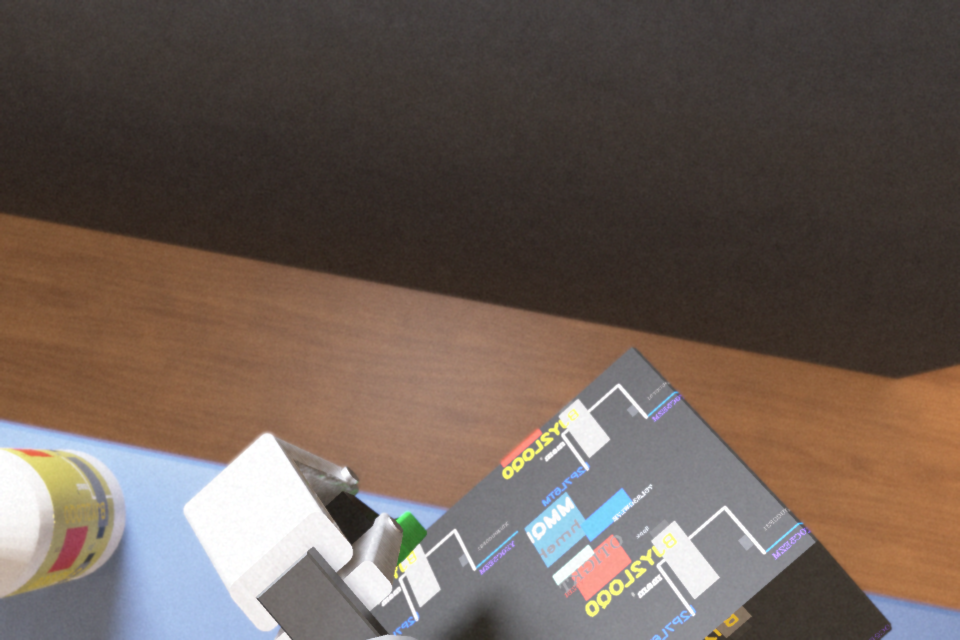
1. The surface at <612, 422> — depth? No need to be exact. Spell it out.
thirty-three centimetres
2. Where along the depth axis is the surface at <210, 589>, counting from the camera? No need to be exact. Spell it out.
fifty-five centimetres
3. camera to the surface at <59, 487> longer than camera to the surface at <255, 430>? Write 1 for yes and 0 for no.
0
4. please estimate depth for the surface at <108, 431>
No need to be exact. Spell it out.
one hundred thirty-nine centimetres
